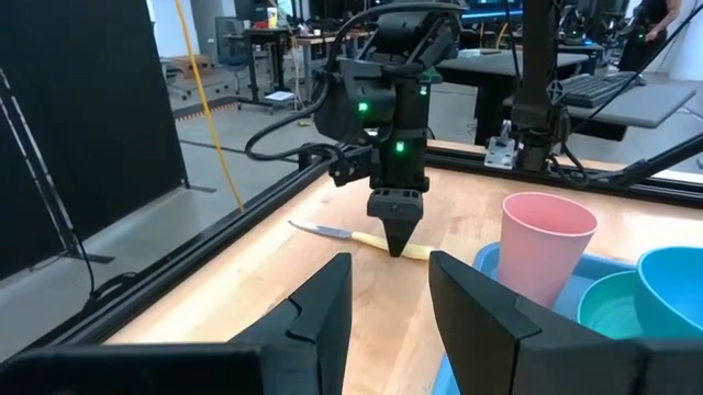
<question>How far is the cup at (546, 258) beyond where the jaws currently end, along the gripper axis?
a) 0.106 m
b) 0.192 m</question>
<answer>b</answer>
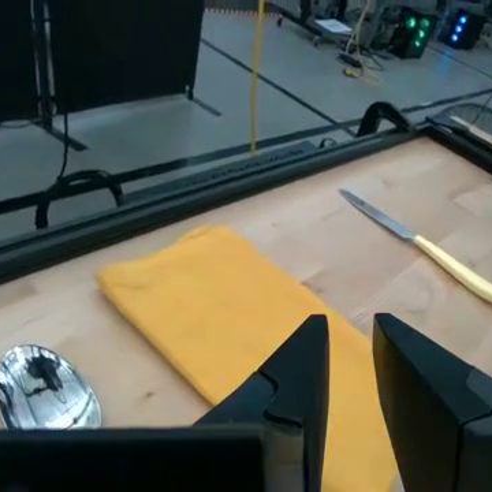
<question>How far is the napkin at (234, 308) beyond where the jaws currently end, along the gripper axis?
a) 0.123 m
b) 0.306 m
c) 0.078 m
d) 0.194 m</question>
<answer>d</answer>
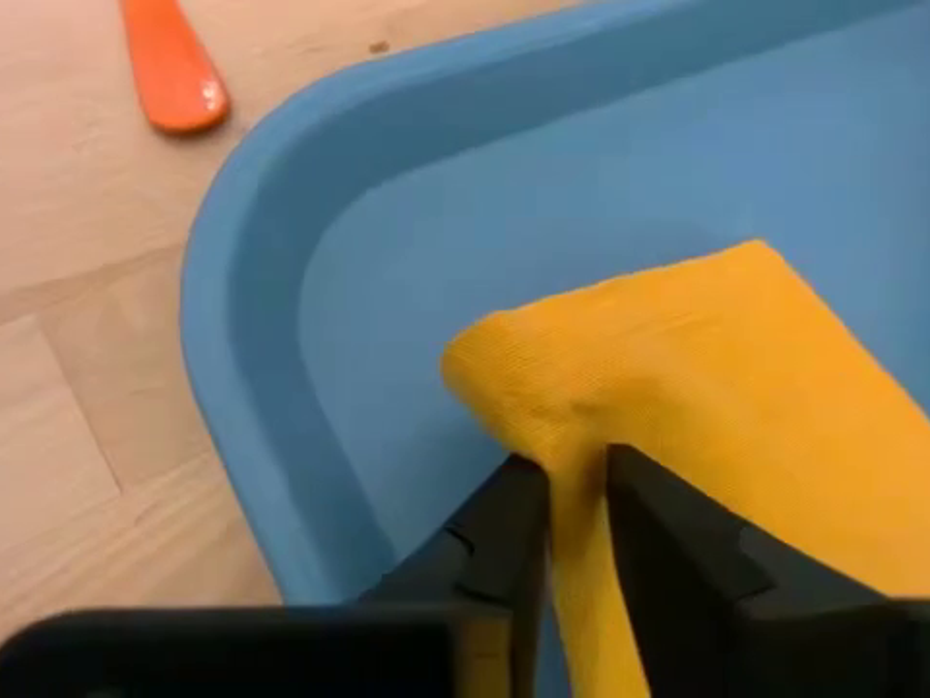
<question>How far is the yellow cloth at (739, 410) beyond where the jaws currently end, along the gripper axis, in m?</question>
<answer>0.020 m</answer>
